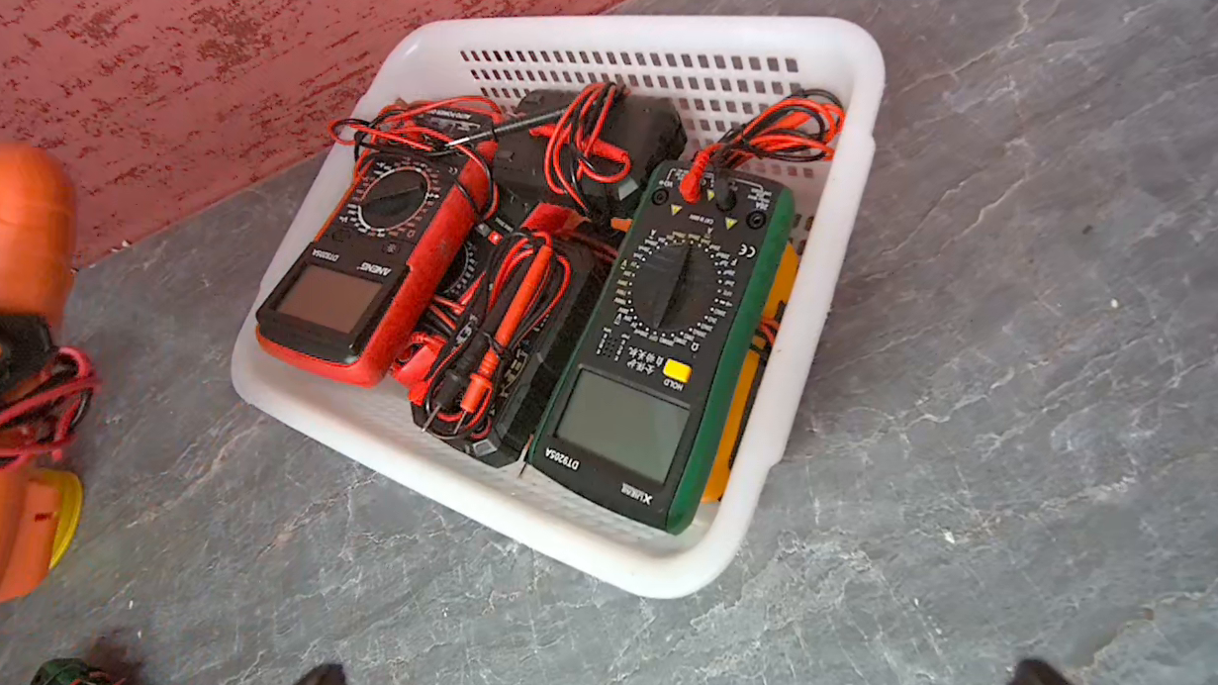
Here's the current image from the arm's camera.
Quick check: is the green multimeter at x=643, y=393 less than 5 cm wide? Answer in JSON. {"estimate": false}
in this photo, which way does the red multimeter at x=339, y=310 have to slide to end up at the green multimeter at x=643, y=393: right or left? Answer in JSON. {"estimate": "right"}
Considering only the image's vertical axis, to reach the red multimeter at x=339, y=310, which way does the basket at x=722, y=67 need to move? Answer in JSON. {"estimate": "down"}
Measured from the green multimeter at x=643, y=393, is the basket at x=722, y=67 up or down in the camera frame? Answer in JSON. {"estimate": "up"}
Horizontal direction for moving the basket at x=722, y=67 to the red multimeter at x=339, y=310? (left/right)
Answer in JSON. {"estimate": "left"}
